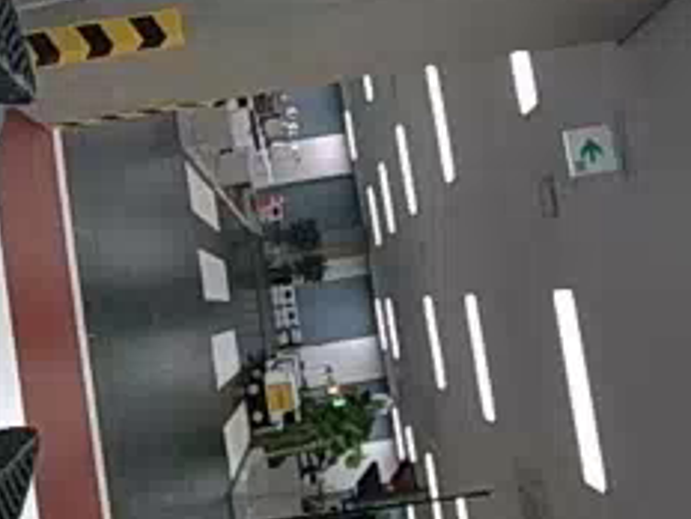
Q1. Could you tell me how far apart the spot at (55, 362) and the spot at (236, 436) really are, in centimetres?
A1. Estimated: 474.5 centimetres.

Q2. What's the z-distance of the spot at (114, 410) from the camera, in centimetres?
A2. The spot at (114, 410) sits about 343.8 centimetres away.

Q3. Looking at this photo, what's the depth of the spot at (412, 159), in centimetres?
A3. 853.2 centimetres from the camera.

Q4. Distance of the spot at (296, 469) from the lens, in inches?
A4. It's about 380.7 inches away.

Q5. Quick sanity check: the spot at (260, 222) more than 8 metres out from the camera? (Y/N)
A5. Y.

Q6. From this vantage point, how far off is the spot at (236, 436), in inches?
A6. It's about 285.4 inches away.

